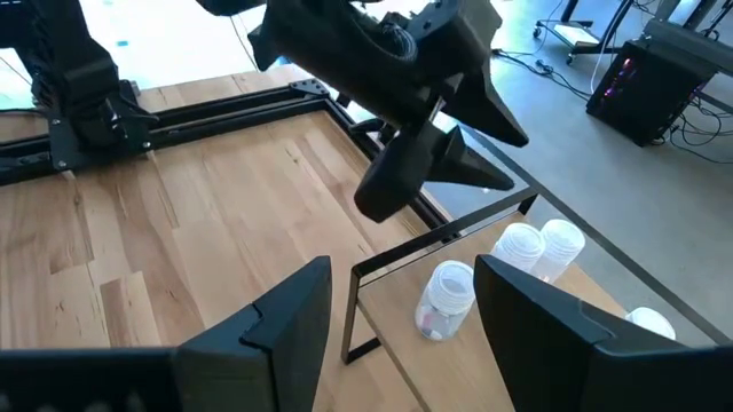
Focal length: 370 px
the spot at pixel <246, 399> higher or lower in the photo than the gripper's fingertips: lower
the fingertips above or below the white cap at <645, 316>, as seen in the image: above
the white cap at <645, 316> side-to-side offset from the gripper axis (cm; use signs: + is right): 17
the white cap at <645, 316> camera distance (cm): 24
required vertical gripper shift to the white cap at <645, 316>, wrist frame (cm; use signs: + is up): -10
